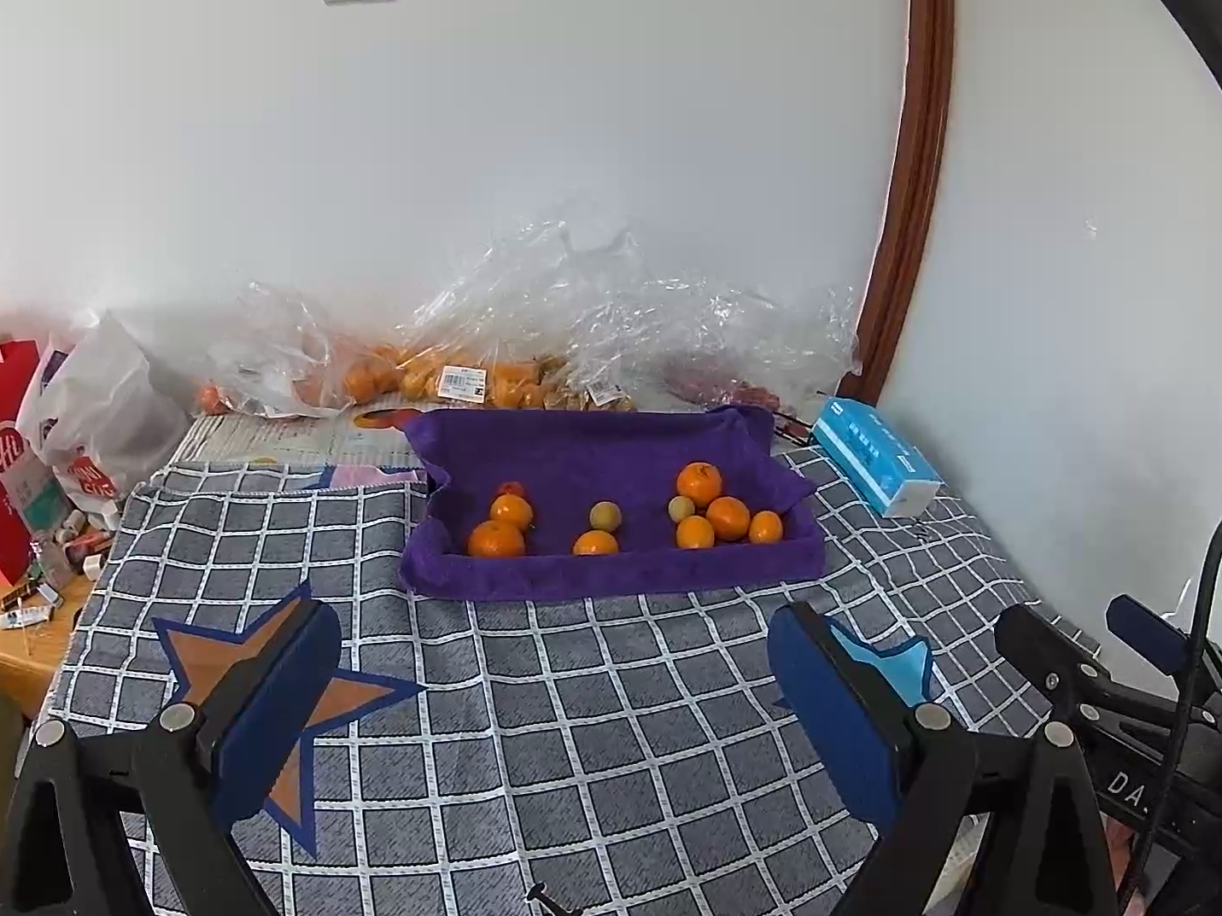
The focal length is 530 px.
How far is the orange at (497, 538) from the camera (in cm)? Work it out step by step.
Real size ≈ 4.0 cm
Opposite edges: (468, 538), (523, 538)
Apparent size = 523 - 468 = 55 px
Depth = focal length · real size / apparent size = 530 · 4.0 / 55 = 38.5 cm
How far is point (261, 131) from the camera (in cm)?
45.9
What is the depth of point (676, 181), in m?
0.59
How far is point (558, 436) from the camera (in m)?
0.53
